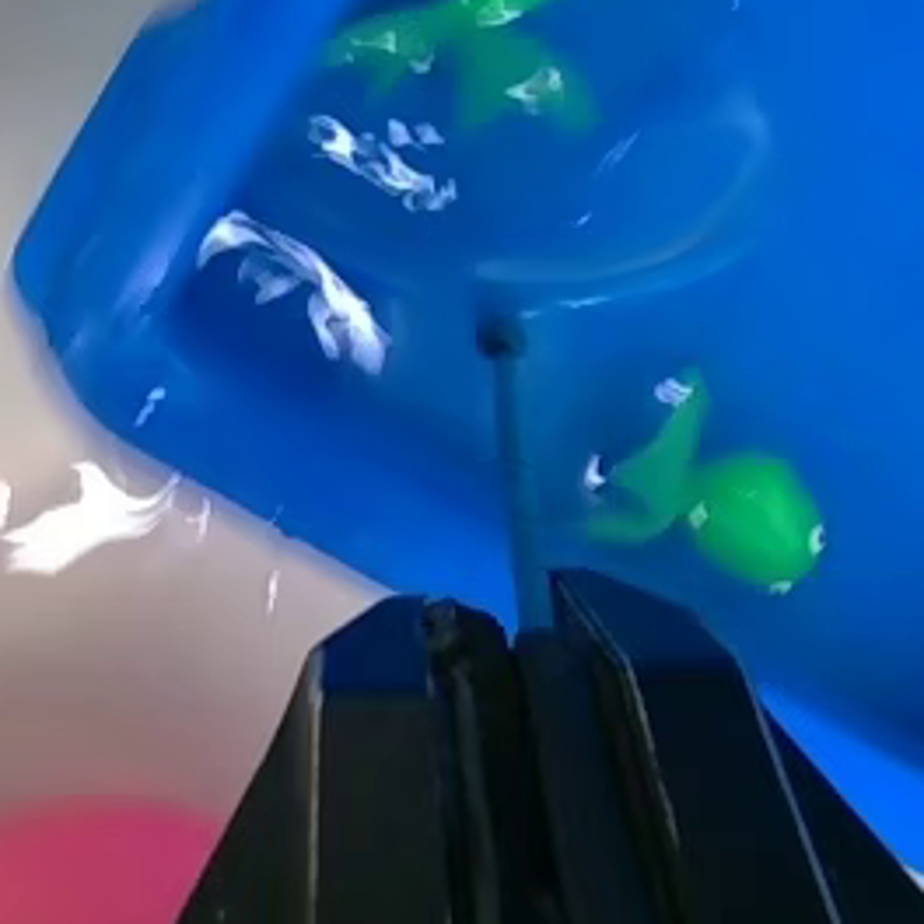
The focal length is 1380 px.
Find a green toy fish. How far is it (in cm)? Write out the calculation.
Pixel: (750, 516)
Edges: (641, 453), (798, 575)
Apparent span = sqrt((798 - 641)^2 + (575 - 453)^2) = 199 px
True span: about 3.0 cm
Distance = focal length * true span / apparent span = 1380 * 3.0 / 199 = 20.8 cm
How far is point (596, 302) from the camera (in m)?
0.190
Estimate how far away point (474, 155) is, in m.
0.182
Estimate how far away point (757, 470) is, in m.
0.197
